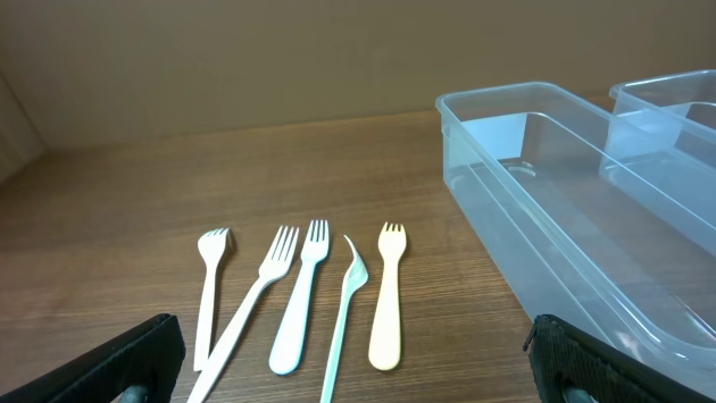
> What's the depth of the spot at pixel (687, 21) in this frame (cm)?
About 54.1 cm from the camera.
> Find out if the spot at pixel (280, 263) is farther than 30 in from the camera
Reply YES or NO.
NO
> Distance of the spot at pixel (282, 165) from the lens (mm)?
Looks like 505 mm.
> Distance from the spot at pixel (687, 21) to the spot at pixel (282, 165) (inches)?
About 24.8 in, straight-line.
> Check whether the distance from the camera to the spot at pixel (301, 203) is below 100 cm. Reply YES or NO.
YES
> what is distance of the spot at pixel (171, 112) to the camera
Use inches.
Looks like 23.5 in.
